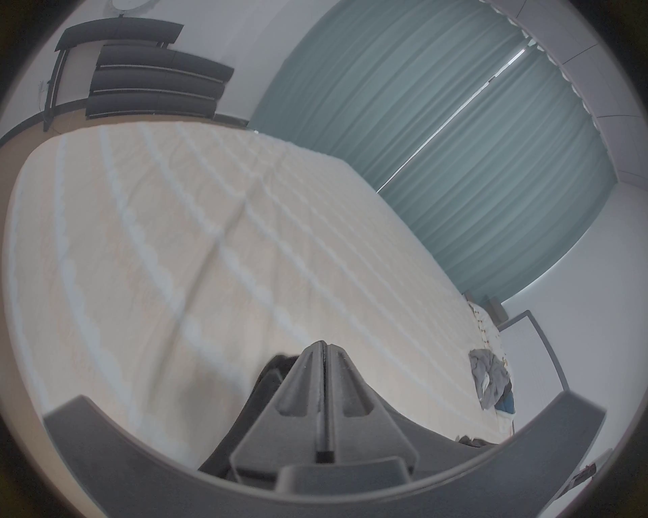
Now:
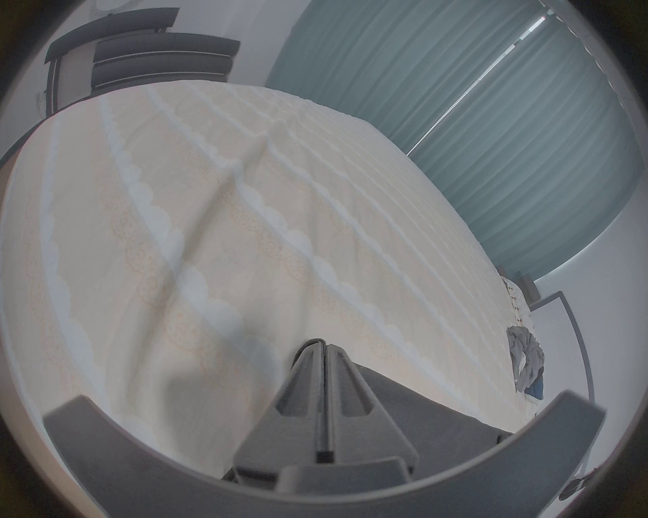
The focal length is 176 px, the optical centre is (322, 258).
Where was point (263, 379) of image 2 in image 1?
[236, 391]
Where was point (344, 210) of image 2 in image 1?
[303, 264]
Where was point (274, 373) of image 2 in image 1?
[244, 387]
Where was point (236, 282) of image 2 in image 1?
[219, 326]
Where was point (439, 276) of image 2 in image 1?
[388, 313]
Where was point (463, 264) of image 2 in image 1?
[419, 298]
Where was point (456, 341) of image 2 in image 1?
[400, 369]
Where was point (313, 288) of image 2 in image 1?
[272, 330]
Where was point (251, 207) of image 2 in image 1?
[230, 268]
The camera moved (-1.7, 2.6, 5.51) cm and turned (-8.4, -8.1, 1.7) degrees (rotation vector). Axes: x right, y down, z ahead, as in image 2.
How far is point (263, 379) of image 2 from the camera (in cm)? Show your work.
Same point in image 1: (236, 391)
Lens distortion: too large to triangulate
Depth by eye: about 7.7 cm
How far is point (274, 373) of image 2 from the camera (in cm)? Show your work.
Same point in image 1: (244, 387)
Lens distortion: too large to triangulate
Depth by eye: about 8.2 cm
